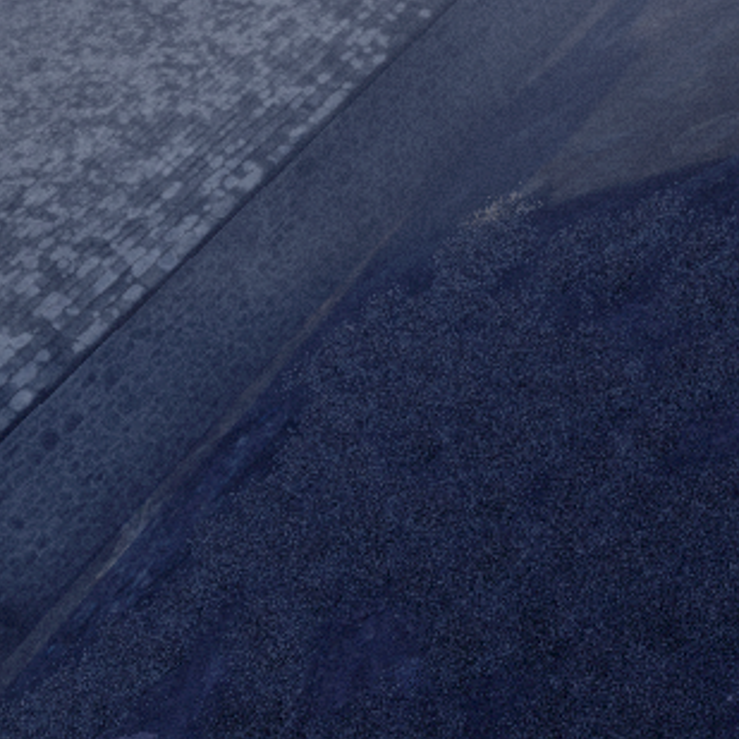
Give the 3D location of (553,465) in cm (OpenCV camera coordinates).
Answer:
(211, 113, 861)

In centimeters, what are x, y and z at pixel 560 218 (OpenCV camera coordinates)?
(343, -254, 1431)

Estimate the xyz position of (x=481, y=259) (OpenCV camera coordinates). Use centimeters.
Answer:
(202, -182, 1421)

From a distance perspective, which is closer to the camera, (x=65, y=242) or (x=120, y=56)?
(x=65, y=242)

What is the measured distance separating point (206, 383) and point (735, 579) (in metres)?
12.8

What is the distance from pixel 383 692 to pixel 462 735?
0.99 m

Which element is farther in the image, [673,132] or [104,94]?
[104,94]

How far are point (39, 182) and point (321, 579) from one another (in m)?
12.2

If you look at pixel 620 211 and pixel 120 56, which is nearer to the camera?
pixel 620 211

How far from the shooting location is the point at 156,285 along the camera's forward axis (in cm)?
1621

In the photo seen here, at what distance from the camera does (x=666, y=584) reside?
621 cm

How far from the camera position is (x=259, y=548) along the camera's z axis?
10.8 m

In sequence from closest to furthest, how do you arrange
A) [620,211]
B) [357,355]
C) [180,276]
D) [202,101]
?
[620,211], [357,355], [180,276], [202,101]

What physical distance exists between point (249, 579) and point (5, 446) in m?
6.80

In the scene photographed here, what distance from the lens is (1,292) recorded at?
1603 cm

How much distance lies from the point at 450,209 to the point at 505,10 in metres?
7.49

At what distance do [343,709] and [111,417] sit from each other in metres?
10.1

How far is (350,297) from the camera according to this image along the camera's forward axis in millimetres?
17841

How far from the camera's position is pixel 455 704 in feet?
21.4

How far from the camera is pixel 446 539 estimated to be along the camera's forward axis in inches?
335

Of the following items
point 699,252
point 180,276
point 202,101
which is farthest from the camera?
point 202,101

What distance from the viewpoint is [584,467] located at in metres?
8.16

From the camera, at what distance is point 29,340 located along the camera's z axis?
15.4 meters
